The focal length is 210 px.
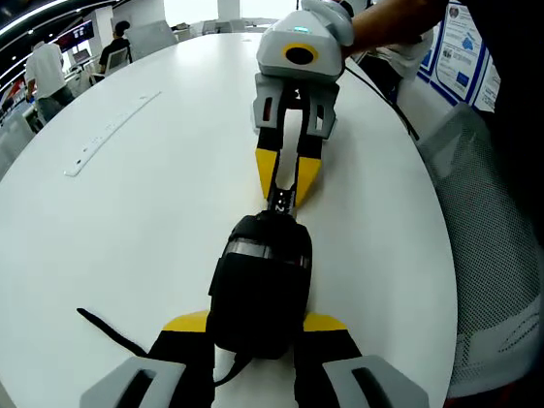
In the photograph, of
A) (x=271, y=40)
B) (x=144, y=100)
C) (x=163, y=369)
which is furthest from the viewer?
(x=144, y=100)

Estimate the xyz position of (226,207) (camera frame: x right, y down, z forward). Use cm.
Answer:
(-4.7, 0.4, 20.7)

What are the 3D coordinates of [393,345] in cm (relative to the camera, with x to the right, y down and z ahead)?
(11.2, 12.7, 13.0)

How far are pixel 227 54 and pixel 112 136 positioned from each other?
1.902 feet

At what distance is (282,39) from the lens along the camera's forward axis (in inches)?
4.99

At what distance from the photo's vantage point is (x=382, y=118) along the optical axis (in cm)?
37.2

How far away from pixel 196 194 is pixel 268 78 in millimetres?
150

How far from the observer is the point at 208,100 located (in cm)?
35.7

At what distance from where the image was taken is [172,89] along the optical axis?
40.3cm

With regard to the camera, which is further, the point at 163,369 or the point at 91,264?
the point at 91,264

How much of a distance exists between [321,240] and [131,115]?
0.43 meters

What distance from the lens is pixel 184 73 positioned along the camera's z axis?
0.49 meters

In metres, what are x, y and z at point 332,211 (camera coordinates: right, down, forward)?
(0.064, 0.008, 0.214)

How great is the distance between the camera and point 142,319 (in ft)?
0.43

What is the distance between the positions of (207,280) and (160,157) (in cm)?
18.6

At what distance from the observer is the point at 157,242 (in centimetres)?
17.7

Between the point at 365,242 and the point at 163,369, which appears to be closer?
the point at 163,369

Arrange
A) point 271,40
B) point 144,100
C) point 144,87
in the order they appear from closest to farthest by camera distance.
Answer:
point 271,40, point 144,100, point 144,87

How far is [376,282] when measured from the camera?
0.17 metres

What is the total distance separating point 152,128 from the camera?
295 millimetres

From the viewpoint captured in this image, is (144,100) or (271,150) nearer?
(271,150)

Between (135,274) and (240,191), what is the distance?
0.459ft

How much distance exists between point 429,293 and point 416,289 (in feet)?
0.07
